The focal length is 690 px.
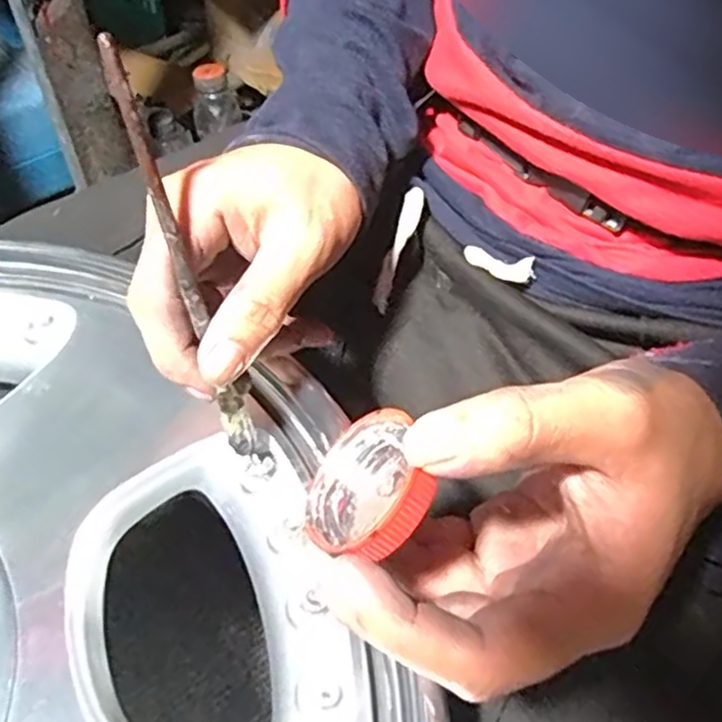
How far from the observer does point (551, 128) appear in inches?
11.06

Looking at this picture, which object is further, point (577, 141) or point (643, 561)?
point (577, 141)

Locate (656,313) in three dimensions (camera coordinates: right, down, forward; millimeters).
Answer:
(131, -22, 306)

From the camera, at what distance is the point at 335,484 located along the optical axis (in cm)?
22.8

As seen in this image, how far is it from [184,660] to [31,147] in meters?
0.524

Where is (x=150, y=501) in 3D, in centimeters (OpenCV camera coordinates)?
(-8.9, 5.8, 30.0)

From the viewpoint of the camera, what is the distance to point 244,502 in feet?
1.004

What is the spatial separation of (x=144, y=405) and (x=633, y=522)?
21.5 centimetres

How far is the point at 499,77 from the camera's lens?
29.1 cm

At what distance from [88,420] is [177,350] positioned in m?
0.087

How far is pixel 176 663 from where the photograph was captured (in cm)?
42.8

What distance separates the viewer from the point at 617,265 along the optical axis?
311mm

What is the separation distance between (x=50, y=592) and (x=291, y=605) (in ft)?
0.285

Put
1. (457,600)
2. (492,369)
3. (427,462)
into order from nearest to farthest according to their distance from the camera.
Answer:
(427,462)
(457,600)
(492,369)

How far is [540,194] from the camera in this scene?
0.319 m

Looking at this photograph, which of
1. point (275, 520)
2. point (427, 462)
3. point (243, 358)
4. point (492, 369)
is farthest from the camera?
point (492, 369)

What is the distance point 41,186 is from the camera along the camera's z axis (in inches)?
28.25

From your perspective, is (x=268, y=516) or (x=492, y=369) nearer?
(x=268, y=516)

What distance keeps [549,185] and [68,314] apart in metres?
0.249

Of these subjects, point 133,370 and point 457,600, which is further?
point 133,370

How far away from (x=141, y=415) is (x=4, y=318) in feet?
0.340

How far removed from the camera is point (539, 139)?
28.9 cm

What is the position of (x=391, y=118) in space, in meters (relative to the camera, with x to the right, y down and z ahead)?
(0.015, -0.116, 0.319)
